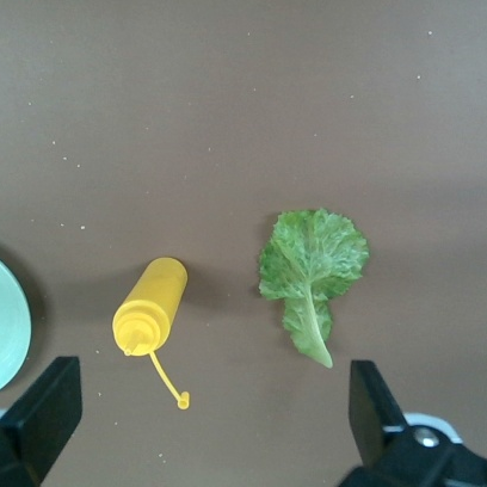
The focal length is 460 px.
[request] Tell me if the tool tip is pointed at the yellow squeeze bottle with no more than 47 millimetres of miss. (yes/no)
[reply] no
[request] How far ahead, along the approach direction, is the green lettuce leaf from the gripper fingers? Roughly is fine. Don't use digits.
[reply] three hundred thirty-two millimetres
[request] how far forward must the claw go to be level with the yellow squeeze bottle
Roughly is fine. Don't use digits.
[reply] one hundred ninety-nine millimetres
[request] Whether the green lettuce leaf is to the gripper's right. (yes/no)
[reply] yes
